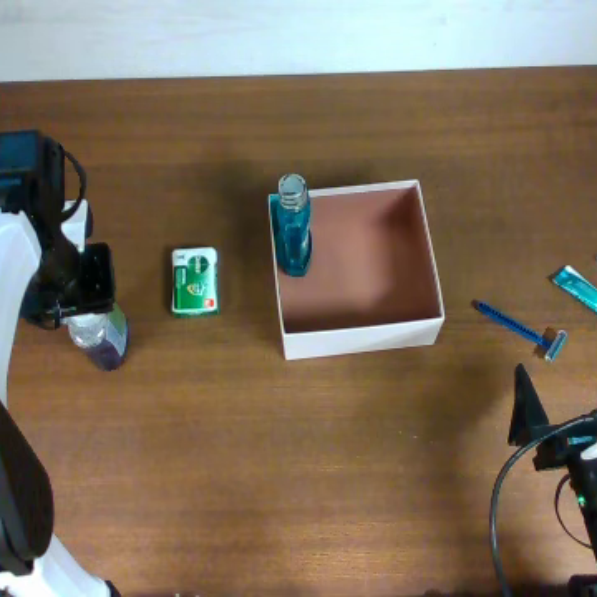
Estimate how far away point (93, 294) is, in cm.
75.7
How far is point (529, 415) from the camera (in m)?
0.71
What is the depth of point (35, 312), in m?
0.75
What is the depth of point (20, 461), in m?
0.48
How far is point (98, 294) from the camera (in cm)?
75.8
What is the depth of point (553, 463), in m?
0.73
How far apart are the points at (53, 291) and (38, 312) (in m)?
0.05
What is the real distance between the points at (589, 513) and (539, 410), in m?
0.10
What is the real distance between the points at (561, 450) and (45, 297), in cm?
50.5
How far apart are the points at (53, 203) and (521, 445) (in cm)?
48.2
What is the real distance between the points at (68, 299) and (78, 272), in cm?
3.1
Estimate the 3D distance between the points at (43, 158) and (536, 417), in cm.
51.4
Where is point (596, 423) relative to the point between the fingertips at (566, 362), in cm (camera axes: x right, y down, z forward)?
0.6, 5.1, -6.7
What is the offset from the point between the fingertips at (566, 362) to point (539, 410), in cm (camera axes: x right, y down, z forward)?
-4.5, 4.0, -6.0
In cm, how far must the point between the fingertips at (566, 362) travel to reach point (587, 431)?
9.2
